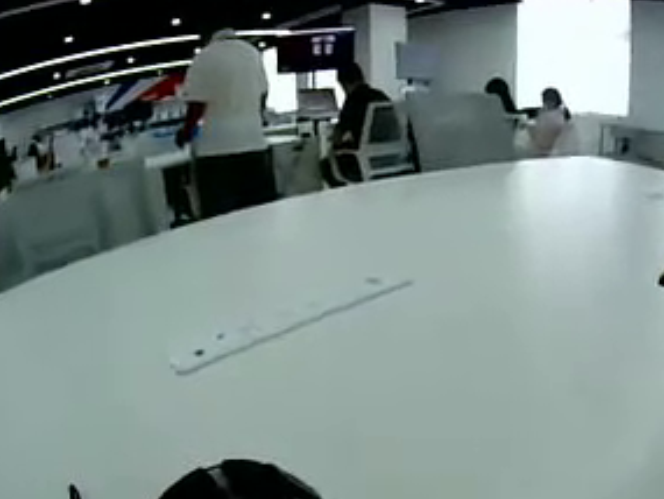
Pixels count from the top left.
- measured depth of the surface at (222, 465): 8 inches
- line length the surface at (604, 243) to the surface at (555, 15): 249 inches
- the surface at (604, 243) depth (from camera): 27 inches
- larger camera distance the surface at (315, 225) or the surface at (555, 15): the surface at (555, 15)
